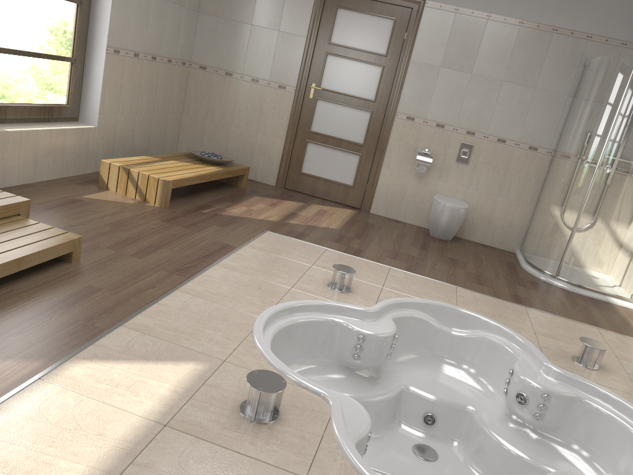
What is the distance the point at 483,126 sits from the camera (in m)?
5.34

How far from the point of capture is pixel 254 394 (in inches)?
77.4

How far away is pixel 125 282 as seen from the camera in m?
2.82

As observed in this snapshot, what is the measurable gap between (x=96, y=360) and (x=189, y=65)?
4480 mm

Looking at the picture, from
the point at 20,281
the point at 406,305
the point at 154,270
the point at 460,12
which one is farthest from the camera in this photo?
the point at 460,12

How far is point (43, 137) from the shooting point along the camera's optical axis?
160 inches

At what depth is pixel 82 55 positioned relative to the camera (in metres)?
4.47

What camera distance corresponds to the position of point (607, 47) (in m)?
4.95

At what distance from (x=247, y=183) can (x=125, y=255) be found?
9.03ft

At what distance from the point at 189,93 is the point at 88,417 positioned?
476 centimetres

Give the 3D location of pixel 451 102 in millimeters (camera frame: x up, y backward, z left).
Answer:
(1322, -5364, -1322)

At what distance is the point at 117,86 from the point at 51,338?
3.18 metres

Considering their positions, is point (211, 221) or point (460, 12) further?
point (460, 12)

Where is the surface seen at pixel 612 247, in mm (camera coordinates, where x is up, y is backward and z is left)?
(-78, -4490, -2428)

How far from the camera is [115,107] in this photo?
4823 millimetres

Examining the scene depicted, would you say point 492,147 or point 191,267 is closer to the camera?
point 191,267

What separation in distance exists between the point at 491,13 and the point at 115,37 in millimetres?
3372

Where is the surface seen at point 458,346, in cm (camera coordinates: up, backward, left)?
(-70, -352, -91)

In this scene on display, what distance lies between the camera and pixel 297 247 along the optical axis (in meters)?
4.06

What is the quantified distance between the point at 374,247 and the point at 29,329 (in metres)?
2.88

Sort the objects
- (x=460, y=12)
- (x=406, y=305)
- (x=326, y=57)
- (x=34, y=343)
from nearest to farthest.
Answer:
(x=34, y=343) < (x=406, y=305) < (x=460, y=12) < (x=326, y=57)

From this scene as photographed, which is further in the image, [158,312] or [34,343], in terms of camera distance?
[158,312]

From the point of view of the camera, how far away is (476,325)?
138 inches
